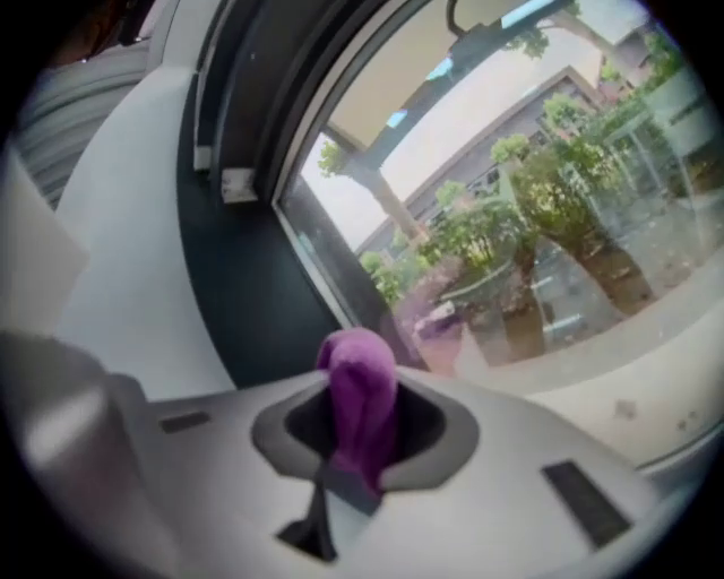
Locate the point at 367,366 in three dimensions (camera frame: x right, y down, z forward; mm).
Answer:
(1, 38, 75)

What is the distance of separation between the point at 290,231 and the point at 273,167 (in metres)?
0.079

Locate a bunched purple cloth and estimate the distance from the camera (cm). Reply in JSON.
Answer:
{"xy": [362, 390], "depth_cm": 7.5}

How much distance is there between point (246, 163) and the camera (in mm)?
158

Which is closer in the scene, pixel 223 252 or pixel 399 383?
pixel 399 383

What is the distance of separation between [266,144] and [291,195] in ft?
0.233

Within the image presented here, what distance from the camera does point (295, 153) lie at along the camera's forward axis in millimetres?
157

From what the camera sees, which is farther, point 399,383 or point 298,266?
point 298,266

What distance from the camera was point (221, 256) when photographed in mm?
143

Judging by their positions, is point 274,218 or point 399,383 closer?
point 399,383

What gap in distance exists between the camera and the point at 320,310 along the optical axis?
183 millimetres

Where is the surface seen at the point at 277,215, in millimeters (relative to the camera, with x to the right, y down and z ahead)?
(-114, -92, 200)

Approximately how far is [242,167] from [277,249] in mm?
119

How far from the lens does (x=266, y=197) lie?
189 mm

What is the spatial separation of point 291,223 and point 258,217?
0.043 metres

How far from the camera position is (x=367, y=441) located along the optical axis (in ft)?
0.242

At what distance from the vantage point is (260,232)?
0.587 ft

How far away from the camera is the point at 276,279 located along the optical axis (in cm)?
16.8

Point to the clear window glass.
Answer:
(543, 248)
